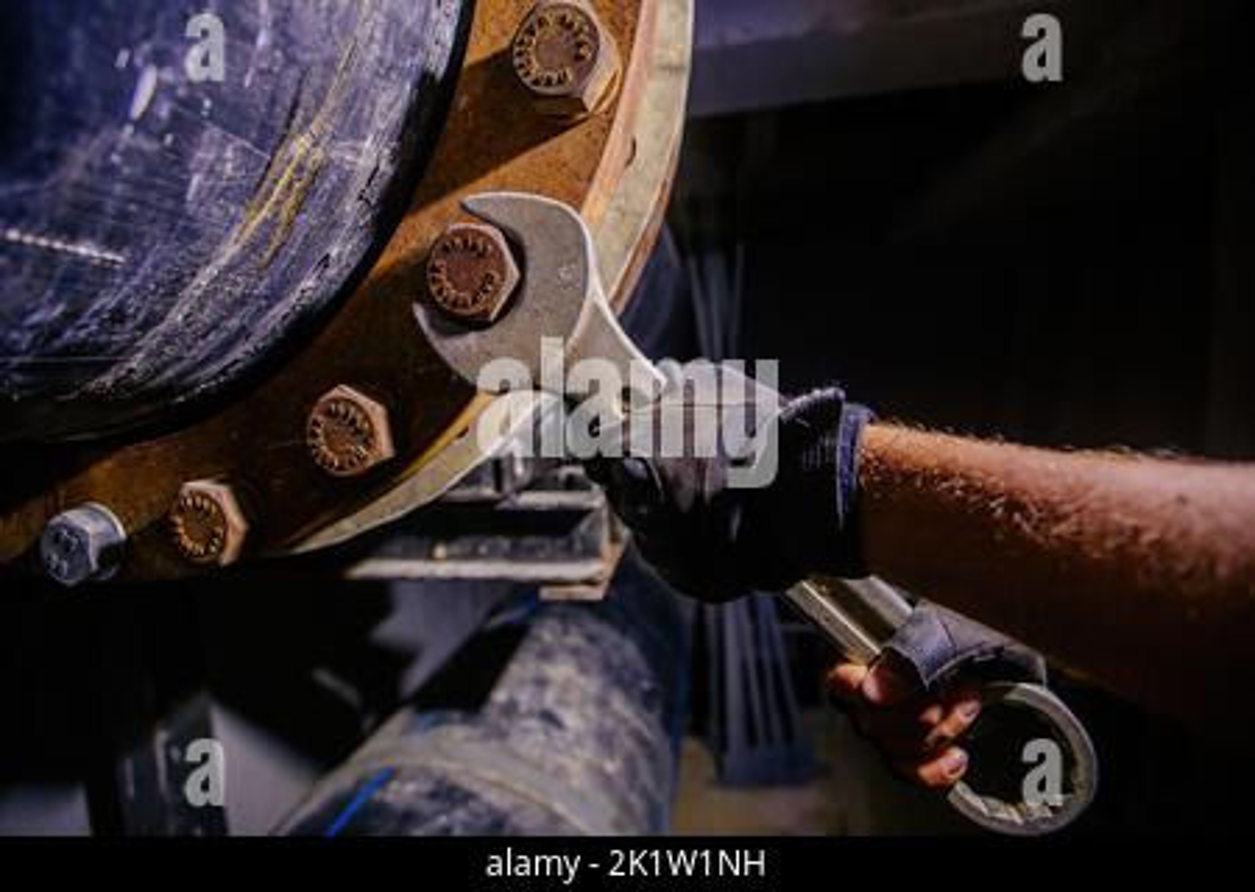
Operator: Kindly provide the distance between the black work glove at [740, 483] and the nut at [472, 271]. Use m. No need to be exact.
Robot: 0.17 m.
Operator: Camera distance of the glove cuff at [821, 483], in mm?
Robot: 470 mm.
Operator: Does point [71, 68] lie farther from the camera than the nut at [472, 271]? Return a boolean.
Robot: False
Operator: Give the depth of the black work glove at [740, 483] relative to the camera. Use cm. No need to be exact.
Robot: 50 cm.
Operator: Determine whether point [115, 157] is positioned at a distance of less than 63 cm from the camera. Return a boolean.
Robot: True
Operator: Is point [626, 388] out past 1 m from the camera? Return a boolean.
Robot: False
